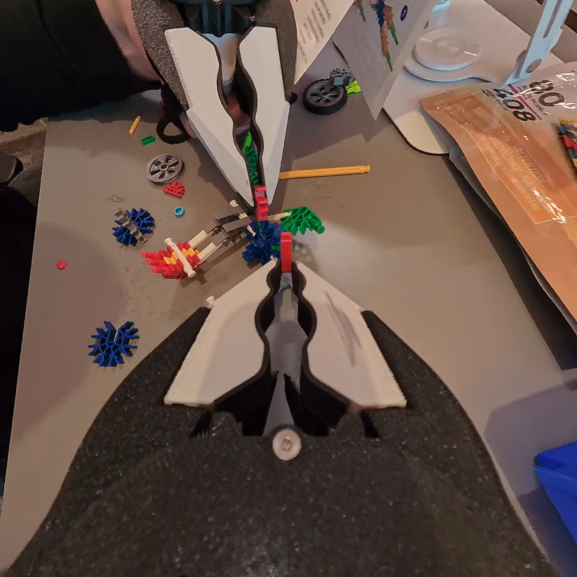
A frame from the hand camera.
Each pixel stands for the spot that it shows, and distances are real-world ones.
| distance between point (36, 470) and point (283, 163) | 31.1 cm |
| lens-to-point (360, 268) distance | 19.3 cm |
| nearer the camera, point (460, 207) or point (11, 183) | Point (460, 207) |
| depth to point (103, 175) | 26.1 cm |
